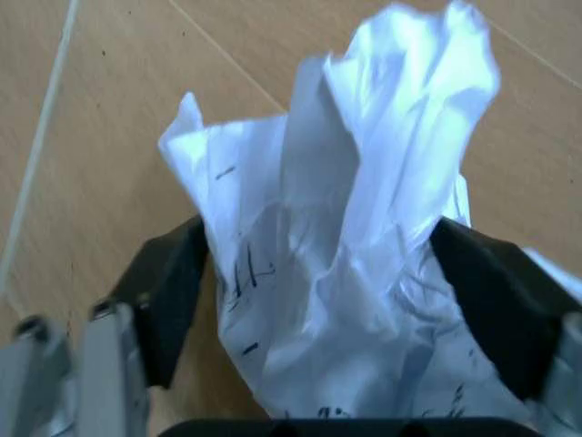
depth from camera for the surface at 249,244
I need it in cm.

12.1 cm

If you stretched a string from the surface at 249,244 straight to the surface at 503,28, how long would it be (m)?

0.186 m

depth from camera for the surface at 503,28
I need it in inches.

7.1 in

